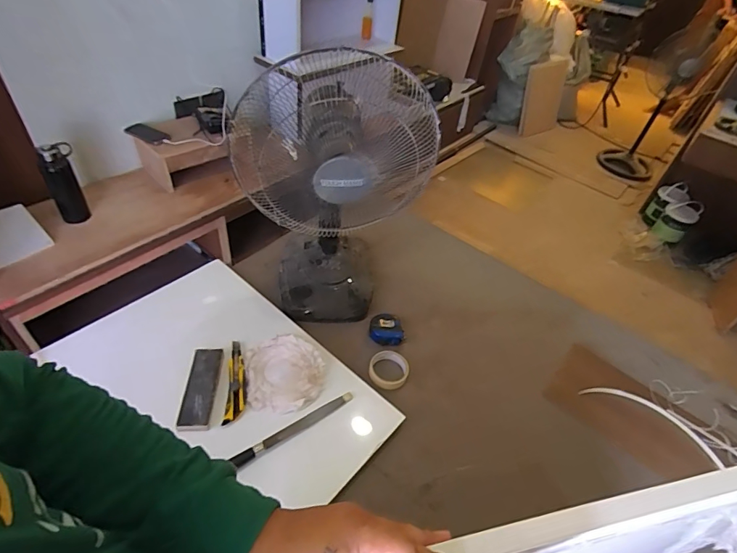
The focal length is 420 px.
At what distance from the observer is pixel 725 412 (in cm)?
97.2

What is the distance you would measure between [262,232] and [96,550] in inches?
66.16

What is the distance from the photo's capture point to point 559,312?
110.9cm

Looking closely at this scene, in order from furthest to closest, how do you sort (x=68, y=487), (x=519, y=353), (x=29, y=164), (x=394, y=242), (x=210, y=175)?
1. (x=210, y=175)
2. (x=29, y=164)
3. (x=394, y=242)
4. (x=519, y=353)
5. (x=68, y=487)

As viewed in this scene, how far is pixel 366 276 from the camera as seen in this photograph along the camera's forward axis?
112.6cm

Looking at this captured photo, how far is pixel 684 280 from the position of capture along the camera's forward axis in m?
2.166

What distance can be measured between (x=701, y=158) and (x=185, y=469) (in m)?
2.486

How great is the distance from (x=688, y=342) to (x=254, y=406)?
1.703 meters

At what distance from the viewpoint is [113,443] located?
342 millimetres

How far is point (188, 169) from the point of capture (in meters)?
1.684

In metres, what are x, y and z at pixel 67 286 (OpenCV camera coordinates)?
(-0.949, 0.031, 1.349)

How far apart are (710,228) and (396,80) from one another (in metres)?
2.236

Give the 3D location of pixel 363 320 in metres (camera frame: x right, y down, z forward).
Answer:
(-0.013, 0.110, 1.059)

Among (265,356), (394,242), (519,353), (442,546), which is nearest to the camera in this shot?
(442,546)

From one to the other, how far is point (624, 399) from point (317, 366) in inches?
28.20

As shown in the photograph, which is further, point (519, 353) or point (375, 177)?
point (519, 353)

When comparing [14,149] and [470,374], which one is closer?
[470,374]

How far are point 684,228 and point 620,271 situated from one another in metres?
0.548

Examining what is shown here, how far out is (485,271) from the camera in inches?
46.45

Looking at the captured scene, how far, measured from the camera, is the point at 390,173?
32.08 inches

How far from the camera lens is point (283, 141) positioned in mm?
729

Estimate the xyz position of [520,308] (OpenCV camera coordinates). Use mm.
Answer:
(404, 86, 1120)

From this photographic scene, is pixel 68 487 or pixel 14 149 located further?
pixel 14 149
